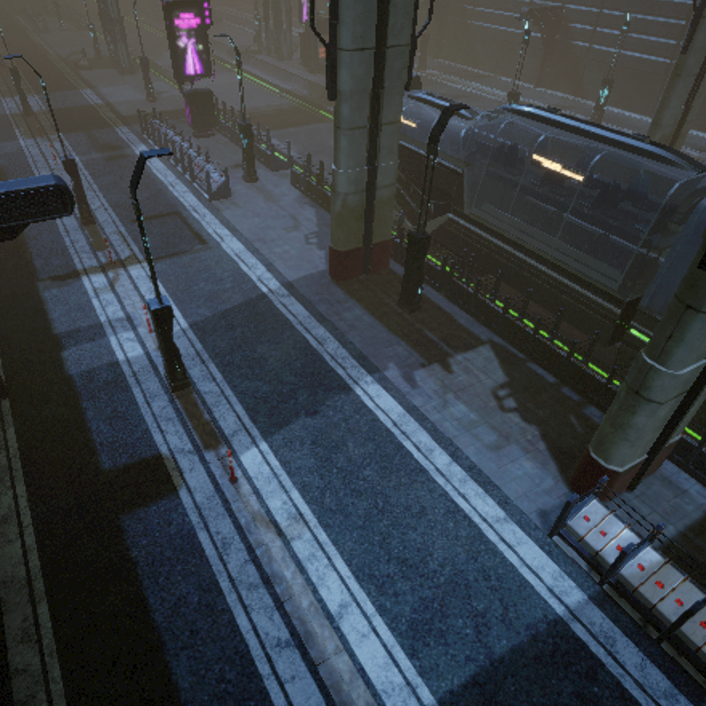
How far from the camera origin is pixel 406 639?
838 cm

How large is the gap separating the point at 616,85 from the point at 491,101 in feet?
26.5

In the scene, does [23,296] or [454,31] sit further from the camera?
[454,31]

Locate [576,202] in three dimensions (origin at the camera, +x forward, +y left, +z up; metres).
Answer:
(15.89, -6.49, 4.27)

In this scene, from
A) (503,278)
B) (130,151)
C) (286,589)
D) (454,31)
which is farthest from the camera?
(454,31)

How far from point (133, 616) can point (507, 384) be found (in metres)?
10.4

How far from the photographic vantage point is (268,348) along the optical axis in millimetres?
14733

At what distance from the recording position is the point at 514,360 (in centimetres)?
1480

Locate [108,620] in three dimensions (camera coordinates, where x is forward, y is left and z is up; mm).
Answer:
(8338, 4290, -4684)

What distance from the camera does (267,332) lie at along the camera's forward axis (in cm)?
1535

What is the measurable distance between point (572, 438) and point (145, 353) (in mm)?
11494

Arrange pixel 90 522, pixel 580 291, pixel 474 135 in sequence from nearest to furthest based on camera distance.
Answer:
pixel 90 522 → pixel 580 291 → pixel 474 135

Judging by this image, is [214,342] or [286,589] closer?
[286,589]

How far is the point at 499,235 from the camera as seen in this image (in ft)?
54.2

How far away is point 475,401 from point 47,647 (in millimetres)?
10535

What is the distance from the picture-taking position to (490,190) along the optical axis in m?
18.7

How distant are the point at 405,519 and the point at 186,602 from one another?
14.8ft

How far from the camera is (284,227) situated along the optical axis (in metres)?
21.2

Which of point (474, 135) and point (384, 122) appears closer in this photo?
point (384, 122)

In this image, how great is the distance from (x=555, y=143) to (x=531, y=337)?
20.9m

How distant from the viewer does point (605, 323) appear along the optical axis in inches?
559

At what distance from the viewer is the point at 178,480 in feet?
35.5

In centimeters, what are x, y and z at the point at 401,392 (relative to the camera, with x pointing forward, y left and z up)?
(1349, -125, -109)
